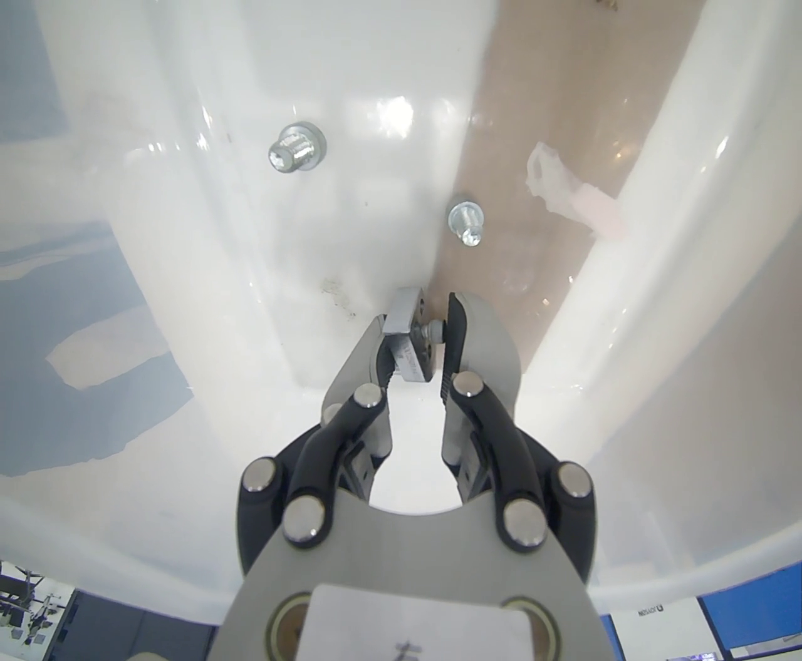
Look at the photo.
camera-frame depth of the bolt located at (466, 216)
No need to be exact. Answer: about 10 centimetres
